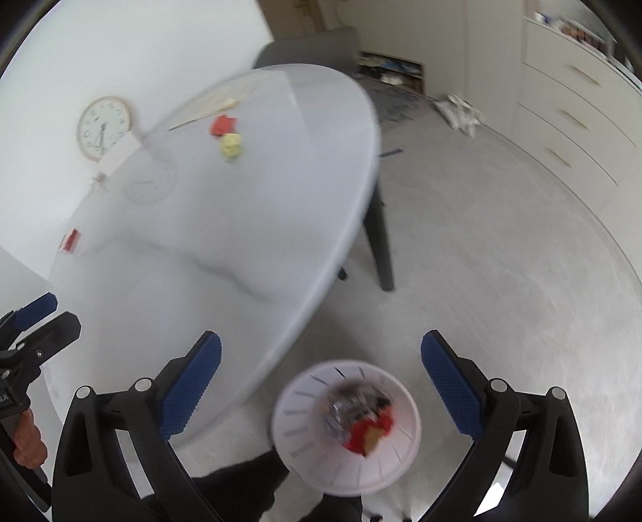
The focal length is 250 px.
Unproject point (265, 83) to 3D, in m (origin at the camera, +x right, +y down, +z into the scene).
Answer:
(-0.155, -0.514, 0.552)

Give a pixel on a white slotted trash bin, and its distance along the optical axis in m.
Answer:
(313, 446), 0.429 m

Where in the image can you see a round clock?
(103, 127)

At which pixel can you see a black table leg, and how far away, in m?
(379, 245), 0.664 m

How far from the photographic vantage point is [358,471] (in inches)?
14.37

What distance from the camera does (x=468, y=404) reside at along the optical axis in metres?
0.06

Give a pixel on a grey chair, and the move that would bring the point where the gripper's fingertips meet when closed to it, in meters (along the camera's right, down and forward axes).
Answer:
(309,52), offset (-0.039, -0.758, 0.484)

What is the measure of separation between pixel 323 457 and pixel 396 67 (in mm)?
2514

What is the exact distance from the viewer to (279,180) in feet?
1.03

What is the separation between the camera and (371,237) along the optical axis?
24.83 inches

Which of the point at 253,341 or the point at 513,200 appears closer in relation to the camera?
the point at 253,341

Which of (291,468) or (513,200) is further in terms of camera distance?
(513,200)

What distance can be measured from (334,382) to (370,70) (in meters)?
2.63

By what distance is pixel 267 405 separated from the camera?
2.894 ft

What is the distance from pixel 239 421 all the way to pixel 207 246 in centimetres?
92.8

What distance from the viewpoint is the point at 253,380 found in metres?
0.20

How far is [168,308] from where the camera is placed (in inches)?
10.44

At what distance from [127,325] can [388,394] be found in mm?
542

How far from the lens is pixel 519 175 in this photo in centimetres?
105.9

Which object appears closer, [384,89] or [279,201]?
[279,201]

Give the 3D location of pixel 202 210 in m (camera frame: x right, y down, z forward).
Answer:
(-0.173, -0.080, 0.330)
